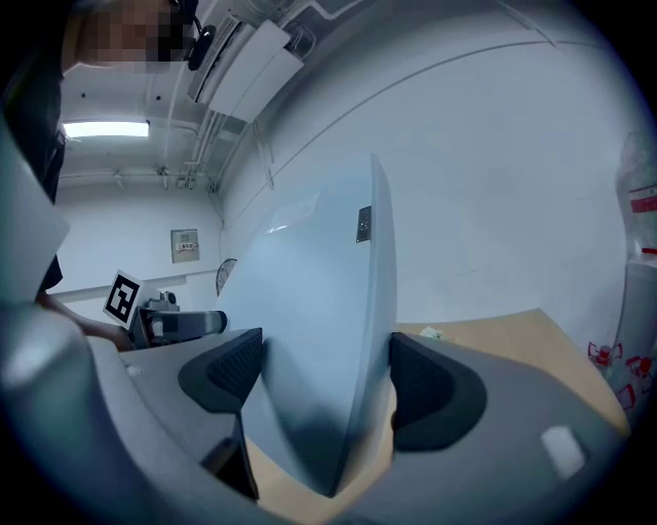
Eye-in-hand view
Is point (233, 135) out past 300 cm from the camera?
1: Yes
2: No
2

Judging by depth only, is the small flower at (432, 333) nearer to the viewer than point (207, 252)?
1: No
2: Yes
2

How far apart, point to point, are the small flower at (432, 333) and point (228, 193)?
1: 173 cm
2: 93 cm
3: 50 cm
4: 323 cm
4

